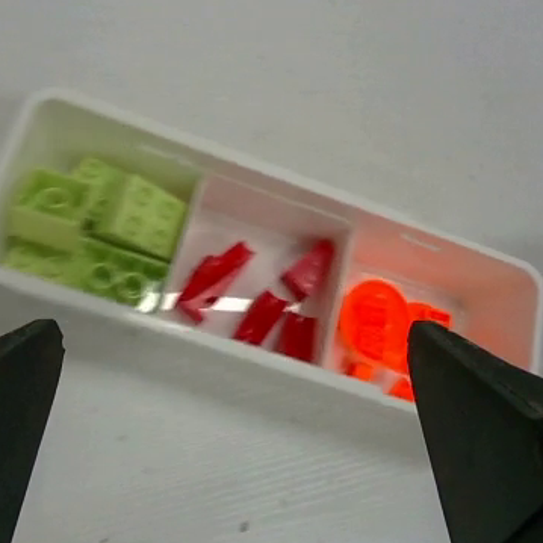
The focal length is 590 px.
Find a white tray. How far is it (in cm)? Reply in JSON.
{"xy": [242, 198], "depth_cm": 32.8}
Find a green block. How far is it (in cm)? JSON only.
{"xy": [47, 210], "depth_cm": 27.9}
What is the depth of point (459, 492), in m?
0.114
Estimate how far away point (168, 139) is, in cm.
29.3
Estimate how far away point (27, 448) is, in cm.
12.8
